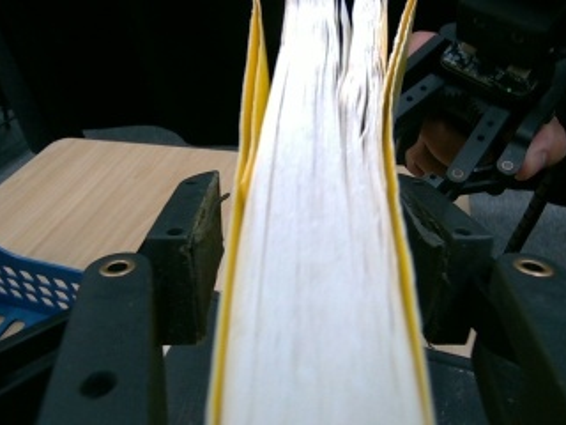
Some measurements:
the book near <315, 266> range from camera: 7 centimetres
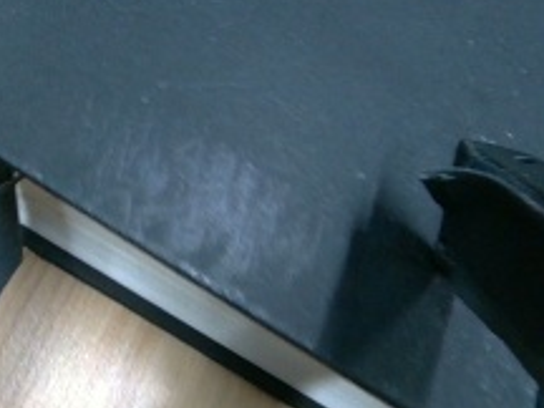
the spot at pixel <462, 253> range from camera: 9 centimetres
